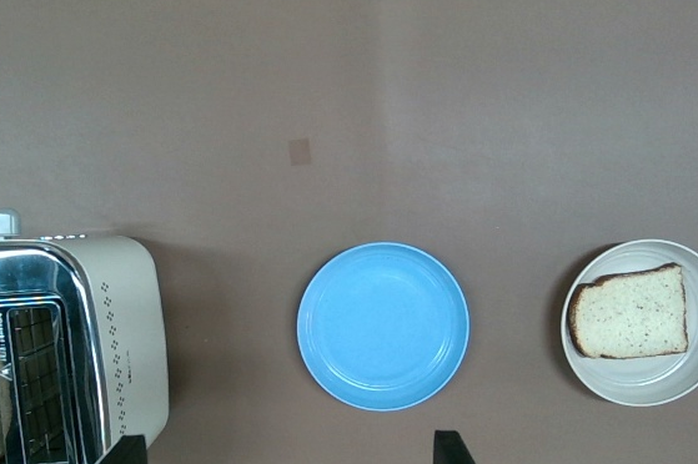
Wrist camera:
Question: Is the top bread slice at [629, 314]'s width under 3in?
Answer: Nope

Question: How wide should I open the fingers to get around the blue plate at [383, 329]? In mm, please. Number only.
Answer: 198

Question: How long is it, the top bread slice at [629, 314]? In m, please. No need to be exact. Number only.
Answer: 0.14

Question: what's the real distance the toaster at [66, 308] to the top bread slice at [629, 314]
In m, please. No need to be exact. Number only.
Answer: 0.59

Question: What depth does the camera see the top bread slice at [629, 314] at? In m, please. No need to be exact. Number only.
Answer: 0.56

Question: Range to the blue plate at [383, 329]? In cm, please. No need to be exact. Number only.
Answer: 57

